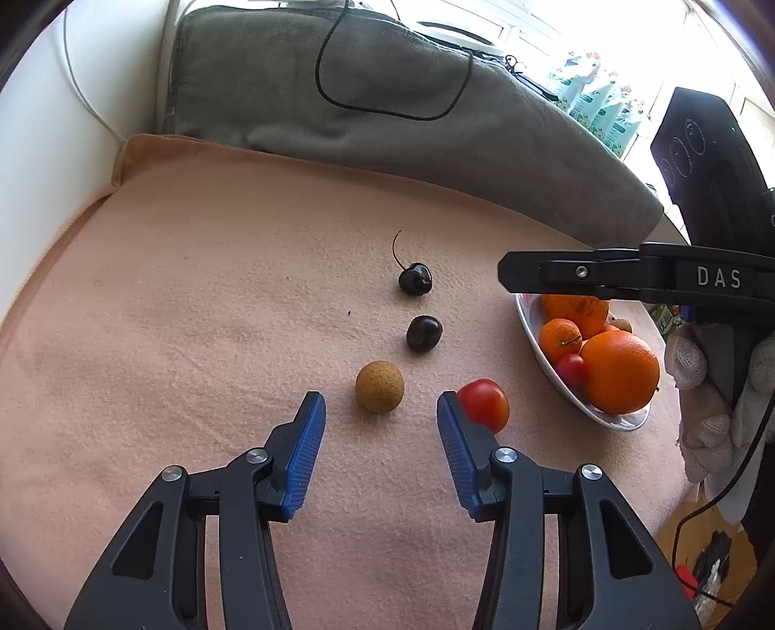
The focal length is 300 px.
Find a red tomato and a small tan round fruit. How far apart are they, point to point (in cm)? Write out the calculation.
Red tomato: pixel (483, 399), depth ~ 14.7 cm
Small tan round fruit: pixel (380, 381), depth ~ 14.3 cm
Gap in the image plane ~ 5.5 cm
Depth gap = 14.7 - 14.3 = 0.4 cm
Straight-line distance = sqrt(gap in the image plane**2 + depth gap**2) = sqrt(5.5**2 + 0.4**2) = 5.5 cm
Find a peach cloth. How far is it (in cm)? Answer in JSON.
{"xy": [230, 283], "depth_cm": 17.8}
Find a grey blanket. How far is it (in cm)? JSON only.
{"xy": [243, 88], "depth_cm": 22.7}
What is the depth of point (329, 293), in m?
0.201
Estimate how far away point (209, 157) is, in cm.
25.5
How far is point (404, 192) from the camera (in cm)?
32.7
